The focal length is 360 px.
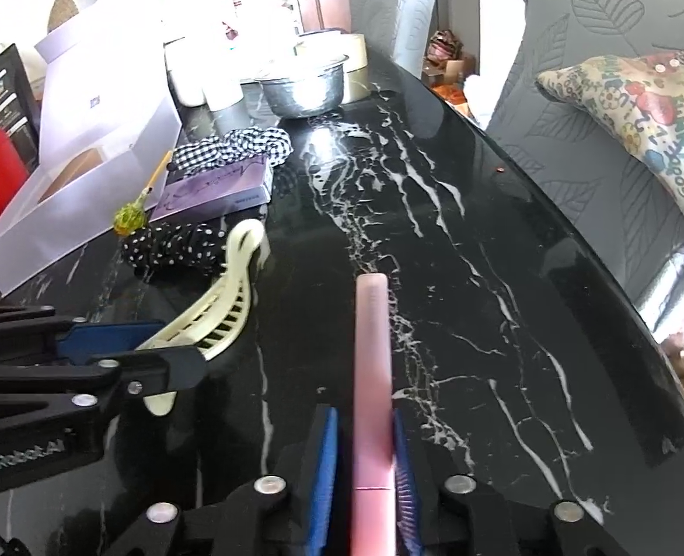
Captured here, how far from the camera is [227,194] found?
0.23 meters

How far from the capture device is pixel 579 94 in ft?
0.78

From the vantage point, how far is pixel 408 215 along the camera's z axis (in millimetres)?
207

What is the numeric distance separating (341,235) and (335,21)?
3.97 m

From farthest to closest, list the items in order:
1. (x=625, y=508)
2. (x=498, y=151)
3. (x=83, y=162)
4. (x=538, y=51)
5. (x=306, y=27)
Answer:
1. (x=306, y=27)
2. (x=538, y=51)
3. (x=83, y=162)
4. (x=498, y=151)
5. (x=625, y=508)

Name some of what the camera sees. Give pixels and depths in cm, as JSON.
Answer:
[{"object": "clip", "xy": [232, 296], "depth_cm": 16.9}, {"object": "long pink bar", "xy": [370, 343], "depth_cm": 13.3}]

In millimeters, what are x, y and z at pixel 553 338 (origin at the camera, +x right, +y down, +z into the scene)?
(93, 24, 137)

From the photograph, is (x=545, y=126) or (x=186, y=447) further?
(x=545, y=126)

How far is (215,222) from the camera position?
0.773 feet

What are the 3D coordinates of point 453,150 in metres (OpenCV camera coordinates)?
(0.083, -0.100, 0.256)

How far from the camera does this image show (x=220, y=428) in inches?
5.27

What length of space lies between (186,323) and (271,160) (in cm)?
15.7

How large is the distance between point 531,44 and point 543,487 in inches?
20.84

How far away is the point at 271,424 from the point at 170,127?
0.38 m

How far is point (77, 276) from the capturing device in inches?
9.29

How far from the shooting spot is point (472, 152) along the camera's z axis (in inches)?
9.90

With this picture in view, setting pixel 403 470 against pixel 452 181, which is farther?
pixel 452 181

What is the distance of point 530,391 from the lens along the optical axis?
0.12 m
